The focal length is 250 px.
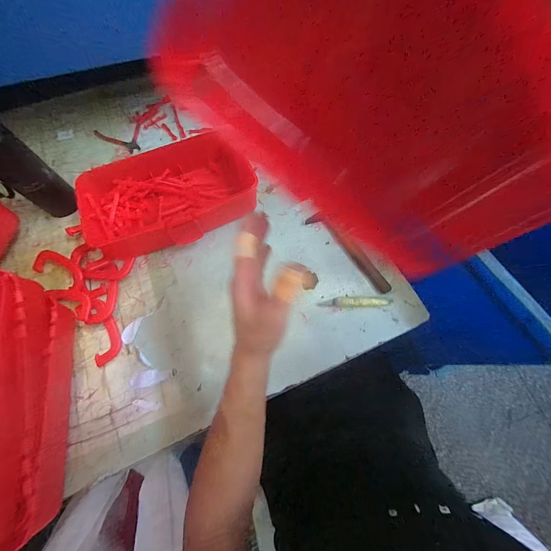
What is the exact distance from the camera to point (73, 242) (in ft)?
1.788

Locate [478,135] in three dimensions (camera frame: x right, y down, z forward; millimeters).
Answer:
(263, -182, 320)

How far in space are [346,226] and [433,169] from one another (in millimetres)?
178

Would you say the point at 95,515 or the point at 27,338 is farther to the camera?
the point at 95,515

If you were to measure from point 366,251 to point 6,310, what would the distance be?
0.590 metres

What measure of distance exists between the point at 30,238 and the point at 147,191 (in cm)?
27.9

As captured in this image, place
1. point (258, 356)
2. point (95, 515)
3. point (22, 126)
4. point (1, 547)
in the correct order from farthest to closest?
point (22, 126) → point (95, 515) → point (1, 547) → point (258, 356)

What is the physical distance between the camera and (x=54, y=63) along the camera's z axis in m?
0.490

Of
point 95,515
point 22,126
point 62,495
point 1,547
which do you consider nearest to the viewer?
point 1,547

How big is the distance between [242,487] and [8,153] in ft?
2.183

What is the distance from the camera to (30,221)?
57.1 cm

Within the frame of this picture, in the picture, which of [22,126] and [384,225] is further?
[22,126]

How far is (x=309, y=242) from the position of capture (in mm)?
544

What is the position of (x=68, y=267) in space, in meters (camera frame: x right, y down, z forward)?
(-0.434, -0.017, 0.519)

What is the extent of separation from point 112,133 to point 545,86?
0.854 metres

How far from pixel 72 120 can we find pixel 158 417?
793 mm

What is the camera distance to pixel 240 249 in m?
0.247

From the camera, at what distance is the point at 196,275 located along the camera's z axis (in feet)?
1.698

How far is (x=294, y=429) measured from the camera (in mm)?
516

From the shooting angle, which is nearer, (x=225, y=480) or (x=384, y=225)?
(x=225, y=480)

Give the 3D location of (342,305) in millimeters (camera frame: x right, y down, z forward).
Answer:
(132, 59, 484)

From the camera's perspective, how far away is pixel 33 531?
0.333 m

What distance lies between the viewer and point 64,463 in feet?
1.288
